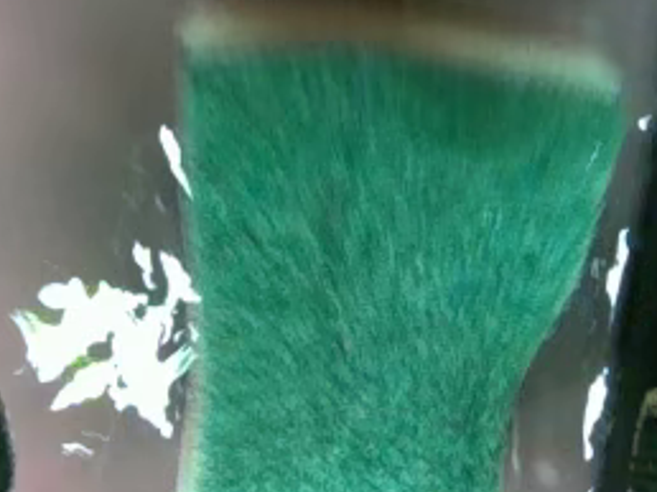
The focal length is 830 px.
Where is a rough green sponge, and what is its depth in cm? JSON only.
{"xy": [403, 144], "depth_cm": 10.1}
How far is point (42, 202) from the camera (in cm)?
14.0
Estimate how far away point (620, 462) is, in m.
0.154
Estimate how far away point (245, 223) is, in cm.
10.6
